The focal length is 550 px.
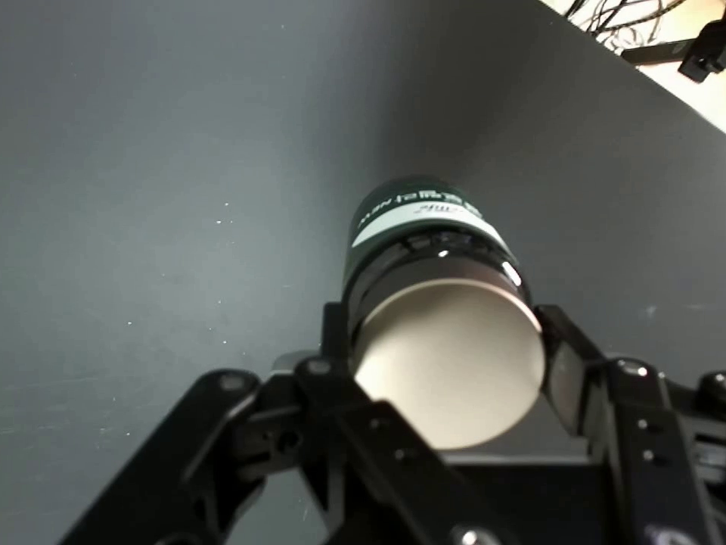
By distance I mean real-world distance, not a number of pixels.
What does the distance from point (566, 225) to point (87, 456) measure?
381mm

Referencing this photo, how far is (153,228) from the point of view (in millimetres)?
356

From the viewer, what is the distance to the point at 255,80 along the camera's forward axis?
33.2 cm

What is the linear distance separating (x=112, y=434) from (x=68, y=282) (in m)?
0.120

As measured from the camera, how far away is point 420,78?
33.8 centimetres

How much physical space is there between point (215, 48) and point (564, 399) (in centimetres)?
28.1

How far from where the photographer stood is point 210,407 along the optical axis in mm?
105

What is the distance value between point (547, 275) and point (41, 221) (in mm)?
336

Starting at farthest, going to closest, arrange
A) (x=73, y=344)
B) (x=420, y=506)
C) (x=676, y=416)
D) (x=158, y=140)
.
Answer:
(x=73, y=344)
(x=158, y=140)
(x=676, y=416)
(x=420, y=506)

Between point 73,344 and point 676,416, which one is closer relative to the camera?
point 676,416

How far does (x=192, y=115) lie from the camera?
33.6 centimetres

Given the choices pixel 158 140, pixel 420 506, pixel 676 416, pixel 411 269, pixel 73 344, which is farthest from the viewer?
pixel 73 344

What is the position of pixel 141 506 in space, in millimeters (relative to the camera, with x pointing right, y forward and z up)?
(-33, 82, -35)

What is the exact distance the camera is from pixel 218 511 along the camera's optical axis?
0.335ft

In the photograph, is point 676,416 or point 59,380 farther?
point 59,380

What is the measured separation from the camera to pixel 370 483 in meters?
0.086

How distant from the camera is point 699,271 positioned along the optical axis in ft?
1.282

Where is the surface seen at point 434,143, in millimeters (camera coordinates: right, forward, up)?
(45, 352, 81)

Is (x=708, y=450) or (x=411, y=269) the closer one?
(x=708, y=450)

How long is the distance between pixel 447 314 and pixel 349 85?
227 mm

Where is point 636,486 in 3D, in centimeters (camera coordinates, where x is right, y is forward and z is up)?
(3.9, 8.1, -3.1)

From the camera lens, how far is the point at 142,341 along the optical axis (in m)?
0.380

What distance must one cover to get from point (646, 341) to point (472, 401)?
303 mm
